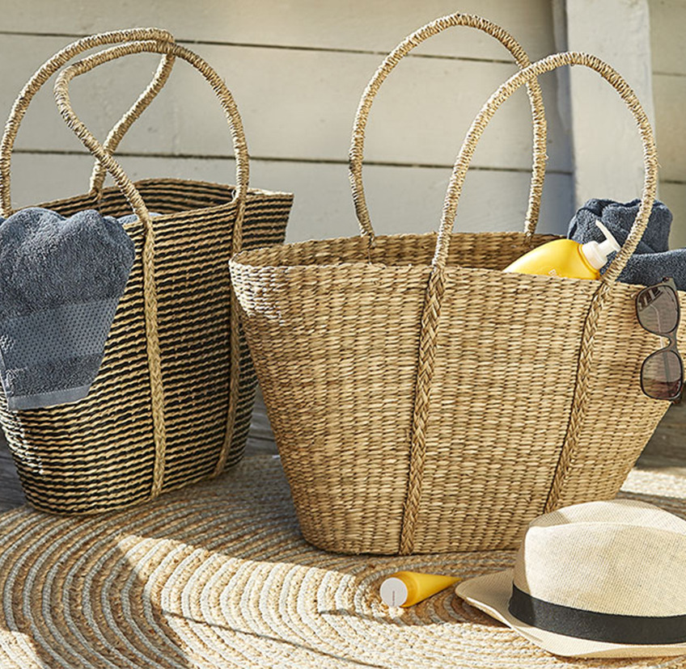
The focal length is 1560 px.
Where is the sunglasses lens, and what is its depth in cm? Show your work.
Position in the image: (662, 375)
Edge pixels: (658, 398), (666, 351)
Size in pixels = sqrt((666 - 658)**2 + (398 - 351)**2) = 48 px
Physical size ~ 5.3 cm
Distance = focal length * physical size / size in pixels = 1560 * 5.3 / 48 = 172.2 cm
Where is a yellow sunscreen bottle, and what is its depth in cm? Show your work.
Position in the image: (568, 258)
Edge pixels: (505, 268), (620, 247)
Size in pixels = sqrt((620 - 505)**2 + (268 - 247)**2) = 117 px
Physical size ~ 13.4 cm
Distance = focal length * physical size / size in pixels = 1560 * 13.4 / 117 = 178.7 cm
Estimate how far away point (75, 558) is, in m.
1.774
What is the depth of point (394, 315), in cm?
168.7
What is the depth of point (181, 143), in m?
2.542
